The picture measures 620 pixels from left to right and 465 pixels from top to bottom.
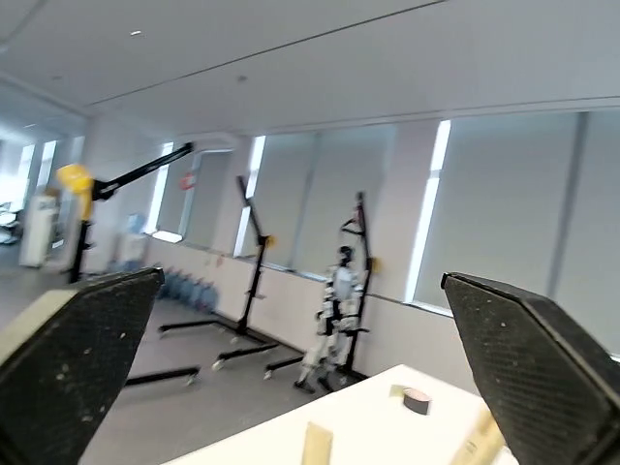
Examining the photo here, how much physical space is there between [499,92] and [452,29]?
69.1cm

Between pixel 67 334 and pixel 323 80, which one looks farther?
pixel 323 80

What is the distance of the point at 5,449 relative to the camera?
48mm

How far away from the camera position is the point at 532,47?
1.699 metres

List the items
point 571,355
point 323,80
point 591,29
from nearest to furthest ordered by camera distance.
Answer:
point 571,355, point 591,29, point 323,80

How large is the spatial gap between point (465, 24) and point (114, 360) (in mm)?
2267

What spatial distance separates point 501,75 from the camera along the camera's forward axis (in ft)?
6.439

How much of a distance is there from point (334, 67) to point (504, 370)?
269.5 centimetres

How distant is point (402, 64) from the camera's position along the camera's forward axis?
6.871ft

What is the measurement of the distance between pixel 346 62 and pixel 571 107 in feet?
5.393

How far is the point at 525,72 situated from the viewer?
1889 millimetres

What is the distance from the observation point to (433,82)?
2.211 m

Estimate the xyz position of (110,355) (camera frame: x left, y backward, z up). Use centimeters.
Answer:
(4.9, -7.3, -2.5)

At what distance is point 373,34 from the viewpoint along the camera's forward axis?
6.234ft

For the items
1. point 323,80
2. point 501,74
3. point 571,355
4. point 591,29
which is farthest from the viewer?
point 323,80

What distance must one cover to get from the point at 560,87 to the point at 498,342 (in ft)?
8.906

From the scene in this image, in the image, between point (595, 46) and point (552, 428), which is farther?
point (595, 46)

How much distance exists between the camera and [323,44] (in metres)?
2.100

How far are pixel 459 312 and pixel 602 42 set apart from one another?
2394 mm

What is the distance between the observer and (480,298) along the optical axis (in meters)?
0.079

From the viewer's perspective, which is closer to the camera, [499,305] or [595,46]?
[499,305]

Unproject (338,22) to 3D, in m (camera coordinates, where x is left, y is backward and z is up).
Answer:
(-0.183, -1.880, 1.470)

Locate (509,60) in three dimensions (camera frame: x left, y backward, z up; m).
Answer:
(-1.241, -1.831, 1.203)
